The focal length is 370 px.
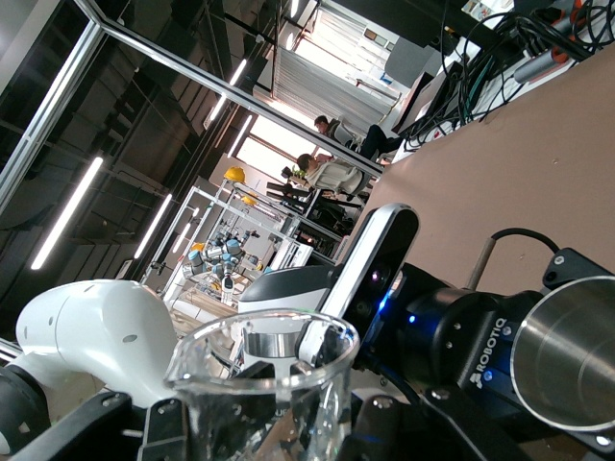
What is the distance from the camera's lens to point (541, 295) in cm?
17.8

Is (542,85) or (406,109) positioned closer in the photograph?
(542,85)

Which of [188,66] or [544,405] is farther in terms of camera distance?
[188,66]

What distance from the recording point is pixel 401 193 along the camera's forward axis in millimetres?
1056

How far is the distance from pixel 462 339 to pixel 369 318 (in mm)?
46

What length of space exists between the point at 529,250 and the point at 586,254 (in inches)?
3.11

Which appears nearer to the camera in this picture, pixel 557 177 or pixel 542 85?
pixel 557 177

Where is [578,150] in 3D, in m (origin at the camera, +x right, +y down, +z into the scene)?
(0.330, -0.101, 0.453)

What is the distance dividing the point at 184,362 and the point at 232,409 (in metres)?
0.031

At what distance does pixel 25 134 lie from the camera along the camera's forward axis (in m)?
1.241

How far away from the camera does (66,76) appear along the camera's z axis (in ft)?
4.154

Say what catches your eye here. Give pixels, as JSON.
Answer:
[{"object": "glass cup", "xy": [264, 379]}]

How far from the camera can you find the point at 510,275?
0.455m

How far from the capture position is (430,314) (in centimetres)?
18.6

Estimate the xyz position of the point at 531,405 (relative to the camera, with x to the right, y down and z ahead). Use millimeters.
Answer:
(87, 68, 144)

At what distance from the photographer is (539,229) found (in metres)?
0.447

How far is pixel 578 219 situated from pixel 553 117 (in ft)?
0.708

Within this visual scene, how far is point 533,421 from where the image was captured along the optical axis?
158 millimetres
